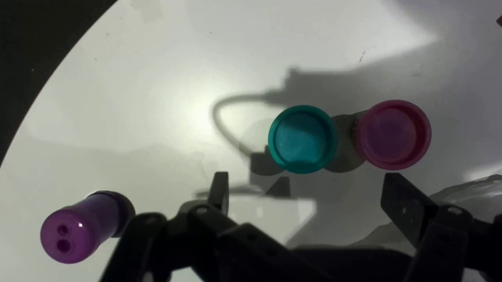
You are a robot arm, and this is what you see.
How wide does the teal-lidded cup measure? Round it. 5 centimetres
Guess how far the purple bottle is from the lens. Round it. 23 centimetres
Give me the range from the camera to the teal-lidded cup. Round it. 22 centimetres
